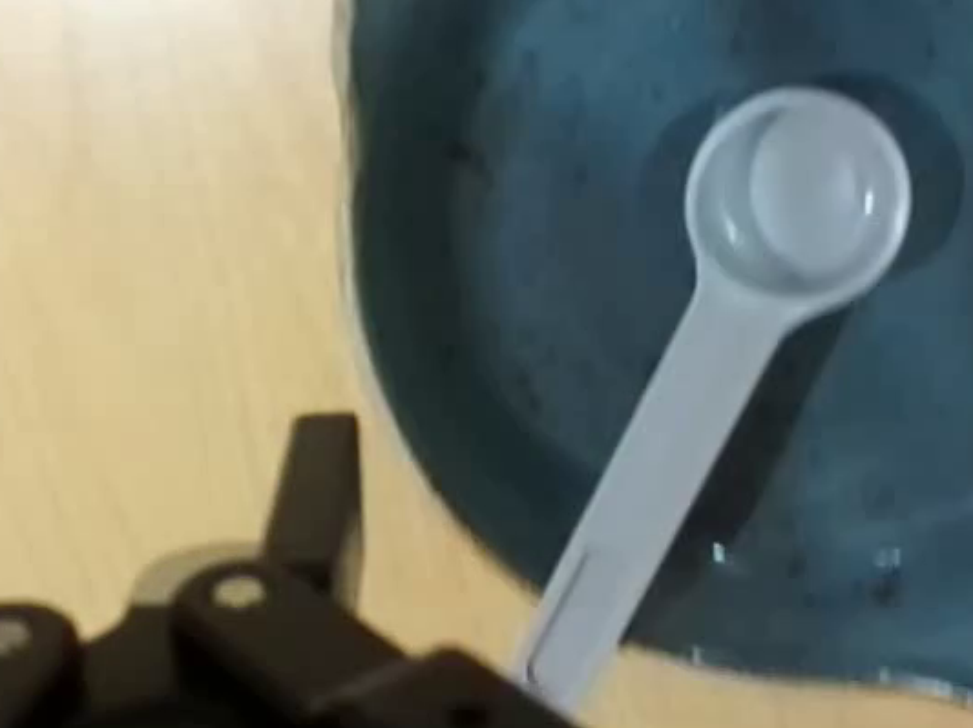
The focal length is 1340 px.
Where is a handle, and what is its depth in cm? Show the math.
Position in the image: (734, 327)
Edges: (605, 472), (684, 516)
Size in pixels = √((684 − 605)² + (516 − 472)²) = 90 px
Real size ≈ 1.9 cm
Distance = focal length × real size / size in pixels = 1340 × 1.9 / 90 = 28.3 cm
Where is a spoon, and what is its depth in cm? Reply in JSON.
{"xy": [800, 172], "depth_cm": 27.0}
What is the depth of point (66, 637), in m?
0.108
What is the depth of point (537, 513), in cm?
30.7
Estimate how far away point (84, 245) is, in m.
0.340
